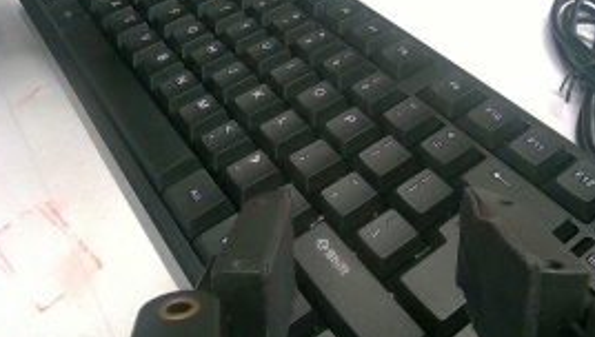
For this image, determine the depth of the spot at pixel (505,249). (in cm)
Roughly 7.6 cm.
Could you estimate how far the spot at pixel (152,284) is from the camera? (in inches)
Roughly 6.4 in.
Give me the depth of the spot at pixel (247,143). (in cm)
Roughly 17.2 cm.
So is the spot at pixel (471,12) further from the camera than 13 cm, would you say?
Yes.
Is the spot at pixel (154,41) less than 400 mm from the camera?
Yes.
